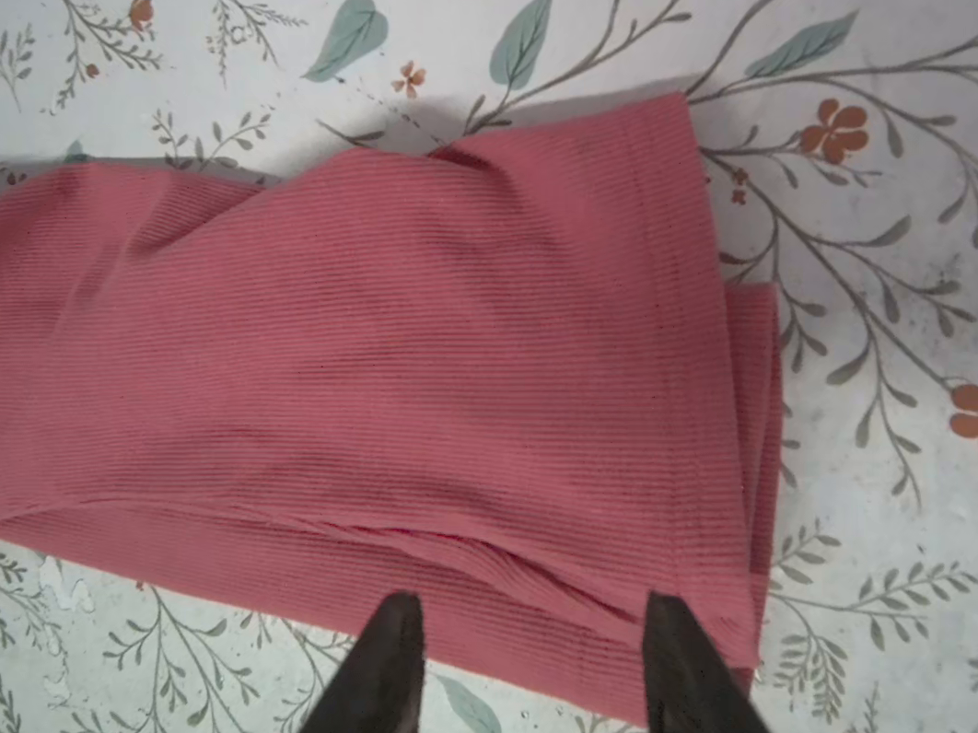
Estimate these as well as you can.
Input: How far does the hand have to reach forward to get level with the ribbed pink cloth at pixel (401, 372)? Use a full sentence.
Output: Projected onto the approach axis, the distance from the fingertips to the ribbed pink cloth at pixel (401, 372) comes to 8.7 cm.
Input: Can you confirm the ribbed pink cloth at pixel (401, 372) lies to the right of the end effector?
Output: no
